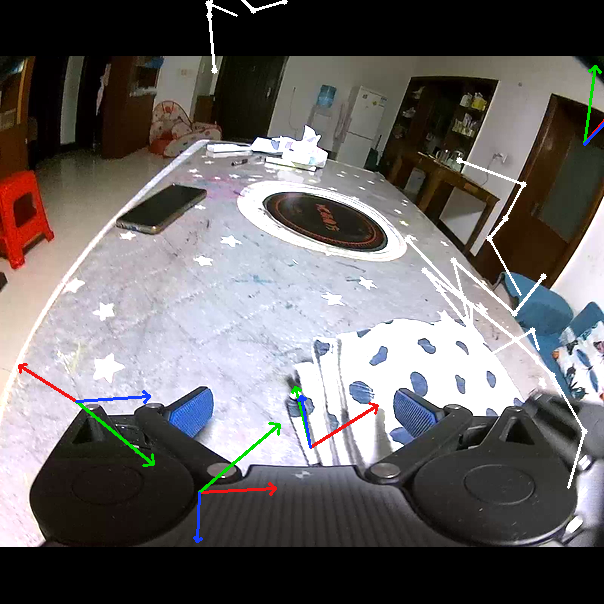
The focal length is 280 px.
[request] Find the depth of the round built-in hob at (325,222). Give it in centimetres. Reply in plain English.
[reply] That's 47.5 cm.
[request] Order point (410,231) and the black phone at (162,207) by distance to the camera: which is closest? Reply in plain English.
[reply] The nearer one is the black phone at (162,207).
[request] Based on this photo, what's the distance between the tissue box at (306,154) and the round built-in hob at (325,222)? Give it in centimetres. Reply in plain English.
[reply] Just about 34.4 cm.
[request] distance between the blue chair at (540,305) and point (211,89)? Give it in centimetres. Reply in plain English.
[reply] Roughly 497.8 cm.
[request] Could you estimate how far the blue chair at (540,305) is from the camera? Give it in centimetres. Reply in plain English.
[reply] That's 100.6 cm.
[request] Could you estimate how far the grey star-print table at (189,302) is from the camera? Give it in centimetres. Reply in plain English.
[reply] 25.1 cm from the camera.
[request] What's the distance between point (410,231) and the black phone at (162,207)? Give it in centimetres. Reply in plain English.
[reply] Approximately 48.7 cm.
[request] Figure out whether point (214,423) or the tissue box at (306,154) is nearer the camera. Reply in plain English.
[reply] Point (214,423) is nearer the lens.
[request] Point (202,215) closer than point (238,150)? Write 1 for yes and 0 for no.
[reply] 1
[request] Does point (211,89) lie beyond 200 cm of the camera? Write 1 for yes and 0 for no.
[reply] 1
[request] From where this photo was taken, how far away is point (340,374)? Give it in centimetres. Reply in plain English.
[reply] About 18.2 cm from the camera.
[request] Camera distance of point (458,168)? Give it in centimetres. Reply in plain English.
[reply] Somewhere near 229.6 cm.
